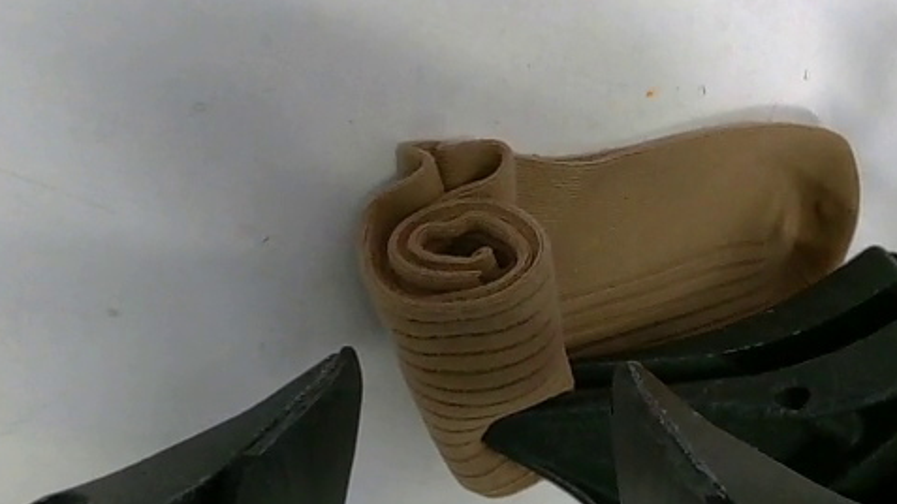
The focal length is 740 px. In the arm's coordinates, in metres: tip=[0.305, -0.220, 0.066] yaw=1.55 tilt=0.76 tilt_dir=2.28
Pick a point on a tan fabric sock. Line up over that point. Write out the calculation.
Tan fabric sock: at (510, 262)
Going straight down, the gripper lands at: (418, 322)
Error right in the picture ≈ 0.025 m
Error up in the picture ≈ 0.011 m
Picture right, in the arm's axes = (cos(yaw), sin(yaw)) = (cos(1.55), sin(1.55)) = (0.021, 1.000)
Picture up, in the arm's axes = (-sin(yaw), cos(yaw)) = (-1.000, 0.021)
Move = error right * picture right + error up * picture up = 0.025 * (0.021, 1.000) + 0.011 * (-1.000, 0.021) = (-0.010, 0.025) m
Goal = tip + move = (0.305, -0.220) + (-0.010, 0.025) = (0.295, -0.195) m
Distance to move = sqrt((-0.010)^2 + 0.025^2) = 0.027 m
Lined up already (within 0.02 m)? 0.027 >= 0.02, so no
